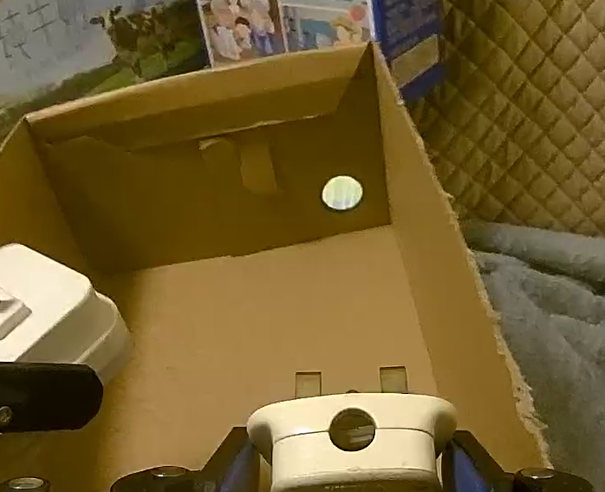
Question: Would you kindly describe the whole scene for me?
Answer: The view looks down into an open brown box, with white plastic objects and dark mechanical parts in the foreground. Behind it are illustrated, printed surfaces, one of which shows a cow. On the right there is a tan quilted fabric and a soft grey-blue cloth.

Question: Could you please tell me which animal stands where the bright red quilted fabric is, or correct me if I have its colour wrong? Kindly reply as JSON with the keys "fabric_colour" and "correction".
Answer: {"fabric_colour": "tan or golden brown", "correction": "The quilted fabric is not bright red, and no animal is standing on it."}

Question: How far is the point at (x=338, y=421) to the point at (x=350, y=453)?
Answer: Roughly 0.7 cm

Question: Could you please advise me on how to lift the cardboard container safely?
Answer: Please support it from underneath with both hands rather than pulling on its rough, torn edge.

